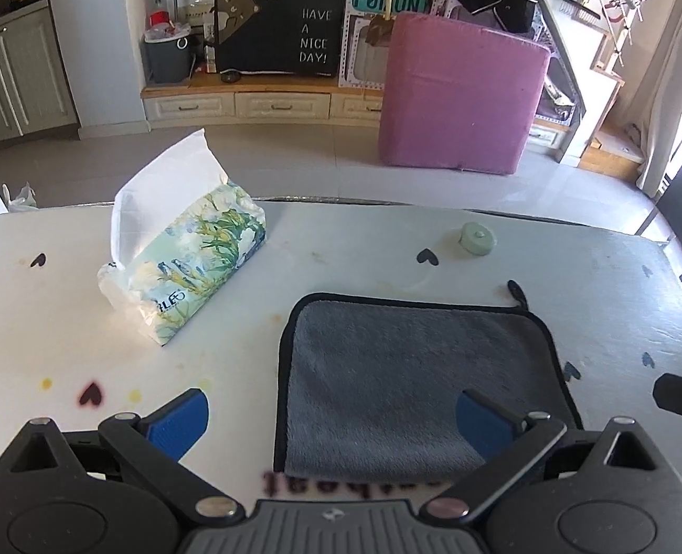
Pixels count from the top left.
- Let me know the depth of point (301, 7).
- Estimated at 57.7 inches.
- In terms of depth, which comes first from the camera: point (68, 84) or the floral tissue pack? Write n/a for anything that's not in the picture.
- The floral tissue pack, by the look of it.
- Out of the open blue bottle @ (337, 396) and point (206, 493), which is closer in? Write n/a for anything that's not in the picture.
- n/a
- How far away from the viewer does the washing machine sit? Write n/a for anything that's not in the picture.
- n/a
- Find the gray towel and give the pixel. Write n/a for anything that's not in the picture.
- (417, 371)
- Depth to point (128, 76), please.
- Depth: 61.2 inches.
- Find the white counter. Give the pixel, then the depth in inches. Write n/a for anything that's not in the picture.
- (386, 256), 18.0 inches
